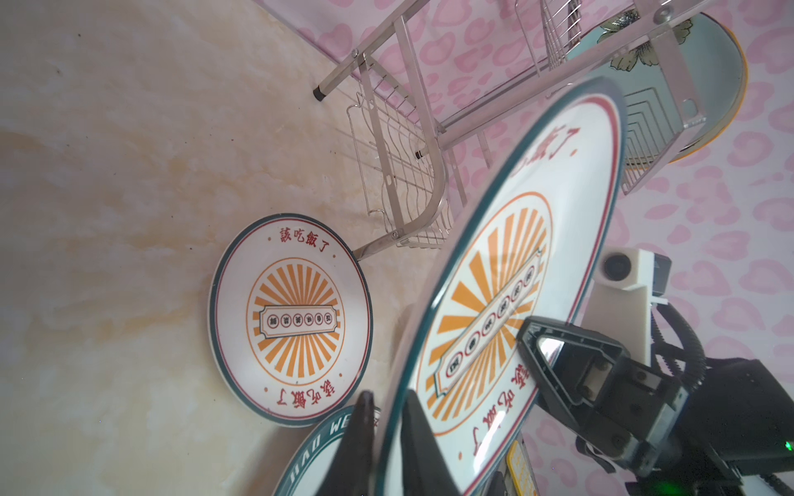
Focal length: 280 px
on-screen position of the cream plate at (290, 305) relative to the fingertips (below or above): above
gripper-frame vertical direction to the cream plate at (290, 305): down
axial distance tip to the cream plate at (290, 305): 6.2 inches
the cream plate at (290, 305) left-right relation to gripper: left
